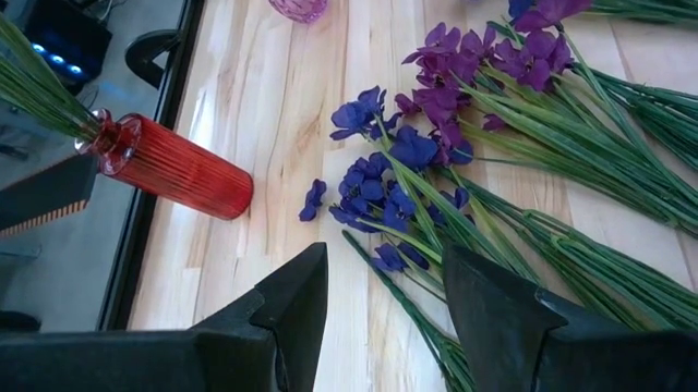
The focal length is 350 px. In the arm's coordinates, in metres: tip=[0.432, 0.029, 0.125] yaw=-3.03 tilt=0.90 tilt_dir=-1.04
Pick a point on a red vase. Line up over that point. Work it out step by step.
Red vase: at (175, 167)
Going straight down, the gripper lands at: (468, 312)
Offset right in the picture ~ -0.189 m
Offset up in the picture ~ 0.108 m
Picture right, in the arm's axes = (cos(yaw), sin(yaw)) = (cos(-3.03), sin(-3.03)) = (-0.994, -0.111)
Picture up, in the arm's axes = (-sin(yaw), cos(yaw)) = (0.111, -0.994)
Move = offset right * picture right + offset up * picture up = -0.189 * (-0.994, -0.111) + 0.108 * (0.111, -0.994) = (0.200, -0.086) m
Goal = tip + move = (0.432, 0.029) + (0.200, -0.086) = (0.632, -0.057) m
Distance to move = sqrt(0.200**2 + (-0.086)**2) = 0.218 m
Lined up before moving (within 0.02 m)? 0.218 >= 0.02, so no
